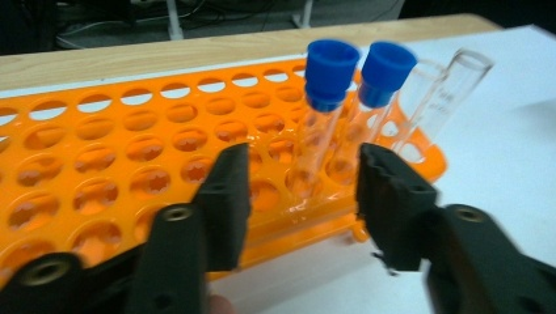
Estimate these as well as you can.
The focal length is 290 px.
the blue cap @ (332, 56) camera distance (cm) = 9
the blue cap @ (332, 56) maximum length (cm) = 2
